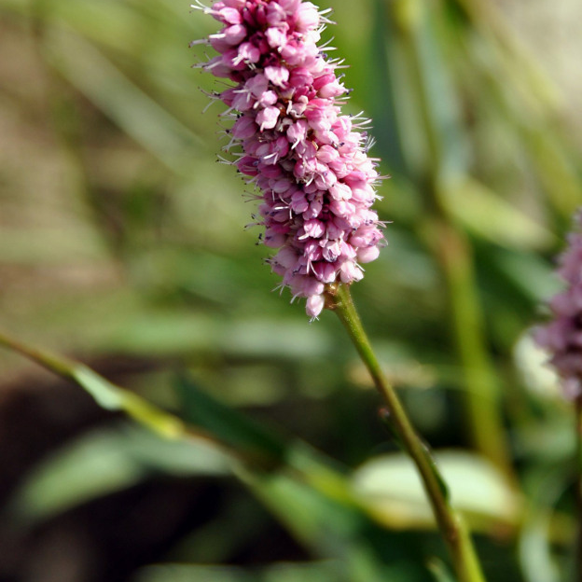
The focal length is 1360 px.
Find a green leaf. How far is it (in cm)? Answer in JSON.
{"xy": [109, 469], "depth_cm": 28.0}
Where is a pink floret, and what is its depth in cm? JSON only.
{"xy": [295, 138], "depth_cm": 16.7}
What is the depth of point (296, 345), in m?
0.293
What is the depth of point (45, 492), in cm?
28.1
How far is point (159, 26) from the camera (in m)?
0.340
